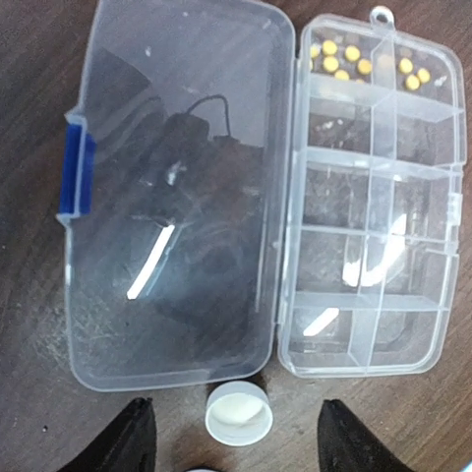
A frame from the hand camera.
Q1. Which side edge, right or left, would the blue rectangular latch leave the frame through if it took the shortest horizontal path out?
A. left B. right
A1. A

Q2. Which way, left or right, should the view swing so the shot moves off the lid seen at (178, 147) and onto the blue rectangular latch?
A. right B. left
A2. B

